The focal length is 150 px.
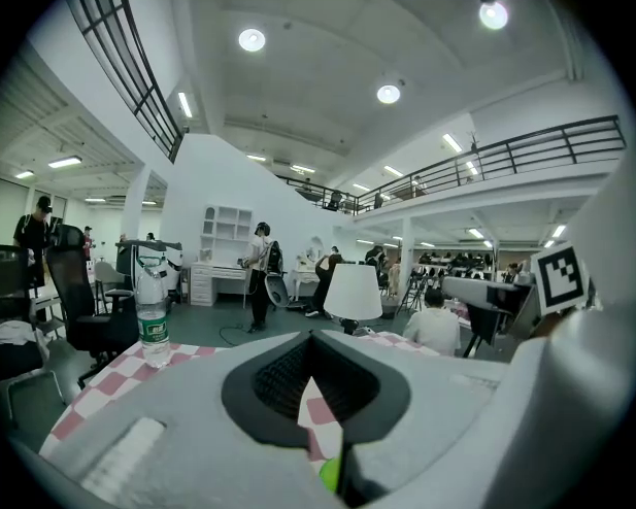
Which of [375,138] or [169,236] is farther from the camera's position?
[375,138]

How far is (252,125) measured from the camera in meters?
4.72

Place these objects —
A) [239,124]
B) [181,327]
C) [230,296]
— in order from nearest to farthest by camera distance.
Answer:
[181,327] → [230,296] → [239,124]

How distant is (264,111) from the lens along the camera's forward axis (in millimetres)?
4162

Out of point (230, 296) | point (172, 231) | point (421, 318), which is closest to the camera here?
point (421, 318)

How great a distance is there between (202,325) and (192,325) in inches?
5.66

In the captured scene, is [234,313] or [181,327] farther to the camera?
[234,313]

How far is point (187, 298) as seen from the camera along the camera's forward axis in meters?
2.19

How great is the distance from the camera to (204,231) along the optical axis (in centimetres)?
261.8

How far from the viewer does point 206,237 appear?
262.7 centimetres

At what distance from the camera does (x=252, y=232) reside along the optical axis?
120.08 inches

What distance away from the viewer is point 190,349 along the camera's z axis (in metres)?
0.40

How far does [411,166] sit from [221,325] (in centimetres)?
819.0

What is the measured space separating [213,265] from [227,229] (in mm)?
778

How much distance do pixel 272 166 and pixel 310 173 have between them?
6.853 feet

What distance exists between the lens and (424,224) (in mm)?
3980

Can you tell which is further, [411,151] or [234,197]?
[411,151]

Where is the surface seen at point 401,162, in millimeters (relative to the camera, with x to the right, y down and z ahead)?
(3547, -3865, 5605)

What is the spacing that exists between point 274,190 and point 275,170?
16.481ft

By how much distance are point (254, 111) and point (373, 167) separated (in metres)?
5.43

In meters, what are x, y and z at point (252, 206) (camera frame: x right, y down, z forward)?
(-1.388, -1.018, 3.056)

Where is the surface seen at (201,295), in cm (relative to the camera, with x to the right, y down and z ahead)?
(-203.4, 72.5, 229.3)

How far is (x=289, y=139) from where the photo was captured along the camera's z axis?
5647 millimetres
